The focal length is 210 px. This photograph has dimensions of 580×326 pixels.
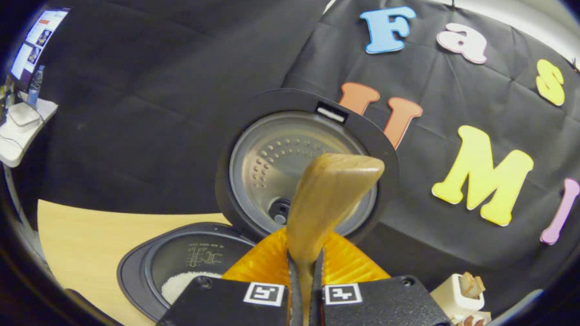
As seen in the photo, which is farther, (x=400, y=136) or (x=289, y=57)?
(x=289, y=57)

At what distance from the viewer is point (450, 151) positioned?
532 mm

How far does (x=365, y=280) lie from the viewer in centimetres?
7.8

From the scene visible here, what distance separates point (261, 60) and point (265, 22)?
187 millimetres

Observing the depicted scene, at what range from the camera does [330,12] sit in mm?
748

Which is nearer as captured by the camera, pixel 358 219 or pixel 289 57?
pixel 358 219

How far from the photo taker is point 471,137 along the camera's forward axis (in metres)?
0.495

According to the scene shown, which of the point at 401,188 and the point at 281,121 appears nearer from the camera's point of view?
the point at 281,121

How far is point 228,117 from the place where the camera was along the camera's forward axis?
0.752 m

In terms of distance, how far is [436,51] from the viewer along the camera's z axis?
55.6cm

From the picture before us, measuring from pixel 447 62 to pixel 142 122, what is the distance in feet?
3.750

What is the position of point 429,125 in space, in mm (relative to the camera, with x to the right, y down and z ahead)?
(462, -133, 575)

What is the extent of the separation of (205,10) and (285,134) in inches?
27.22

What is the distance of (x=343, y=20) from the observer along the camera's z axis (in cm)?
73.9

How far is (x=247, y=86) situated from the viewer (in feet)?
2.407

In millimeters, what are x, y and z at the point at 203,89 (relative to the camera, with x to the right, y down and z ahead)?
(-307, -284, 653)

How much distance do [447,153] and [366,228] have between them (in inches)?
21.53

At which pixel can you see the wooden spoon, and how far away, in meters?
(329,199), 0.085 meters
